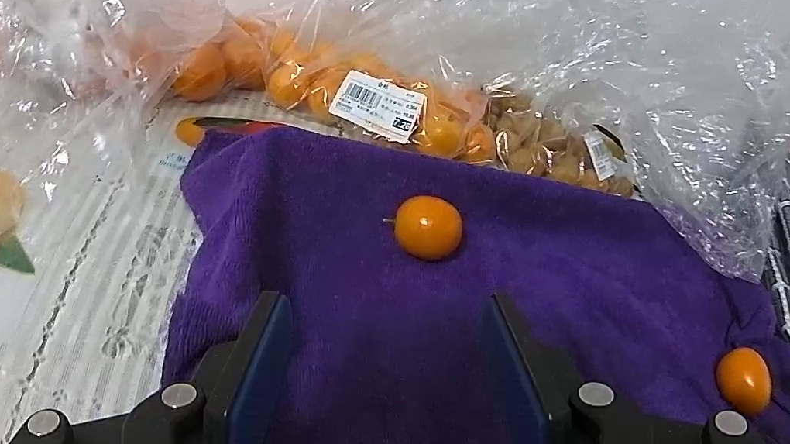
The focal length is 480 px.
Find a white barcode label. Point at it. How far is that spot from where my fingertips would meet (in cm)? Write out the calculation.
Where the fingertips would meet: pixel (386, 306), depth ≈ 13.1 cm
White barcode label: pixel (387, 111), depth ≈ 32.1 cm
Ahead = object depth − fingertip depth = 32.1 − 13.1 = 19.0 cm
Right of the fingertips ≈ 0.0 cm
Down from the fingertips ≈ -8.3 cm
Straight-line distance = √(ahead² + right² + down²) = √(19.0² + 0.0² + (-8.3)²) = 20.7 cm
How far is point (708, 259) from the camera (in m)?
0.277
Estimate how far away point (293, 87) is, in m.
0.322
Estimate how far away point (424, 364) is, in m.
0.187
